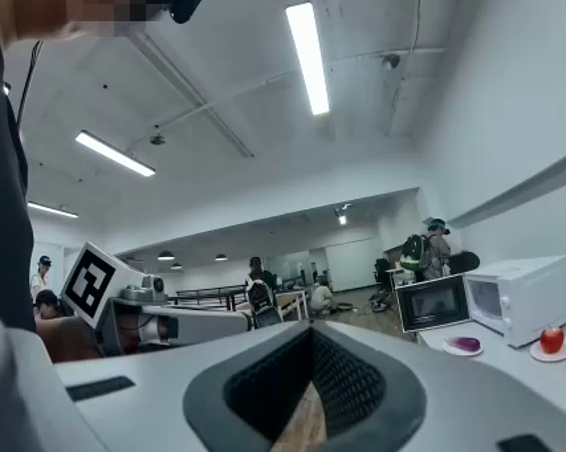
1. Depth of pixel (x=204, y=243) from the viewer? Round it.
About 493 cm from the camera.
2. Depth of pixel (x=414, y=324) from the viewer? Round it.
About 84 cm from the camera.
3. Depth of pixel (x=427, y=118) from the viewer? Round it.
About 223 cm from the camera.
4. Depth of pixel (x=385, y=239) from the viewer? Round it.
About 453 cm from the camera.
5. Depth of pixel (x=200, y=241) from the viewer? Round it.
About 495 cm from the camera.
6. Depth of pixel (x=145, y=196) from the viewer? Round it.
About 437 cm from the camera.
